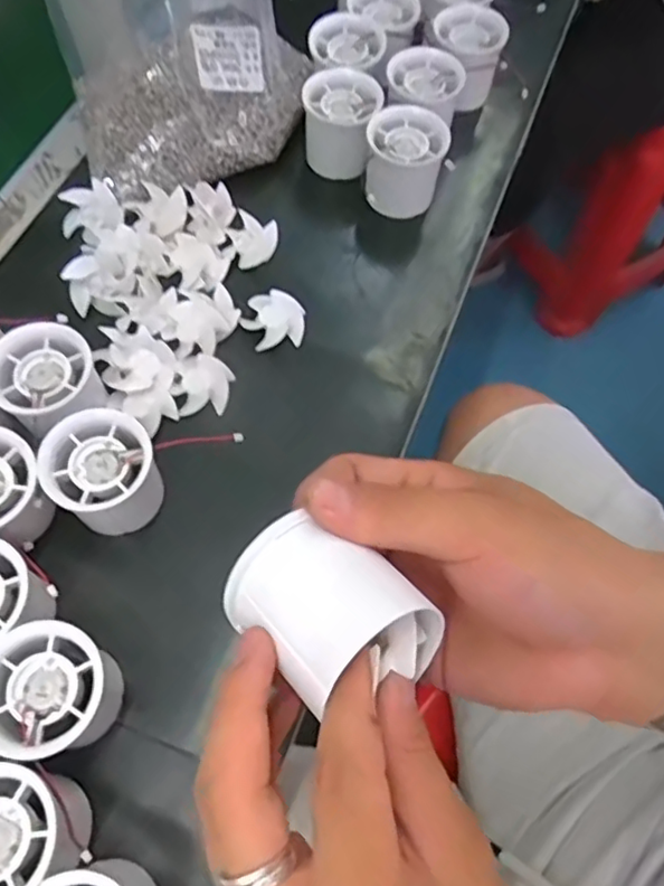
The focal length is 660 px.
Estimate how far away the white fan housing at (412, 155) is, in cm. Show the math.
Edges: (407, 104), (407, 219)
True size: about 8.3 cm
Apparent size = 219 - 104 = 115 px
Depth = focal length * true size / apparent size = 660 * 8.3 / 115 = 47.6 cm
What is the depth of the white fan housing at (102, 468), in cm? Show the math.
Edges: (101, 408), (101, 535)
True size: about 7.0 cm
Apparent size = 535 - 408 = 127 px
Depth = focal length * true size / apparent size = 660 * 7.0 / 127 = 36.4 cm
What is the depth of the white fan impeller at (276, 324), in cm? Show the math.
Edges: (239, 320), (305, 320)
True size: about 4.4 cm
Apparent size = 305 - 239 = 66 px
Depth = focal length * true size / apparent size = 660 * 4.4 / 66 = 44.0 cm
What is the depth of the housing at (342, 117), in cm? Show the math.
Edges: (341, 67), (341, 181)
True size: about 8.4 cm
Apparent size = 181 - 67 = 114 px
Depth = focal length * true size / apparent size = 660 * 8.4 / 114 = 48.6 cm
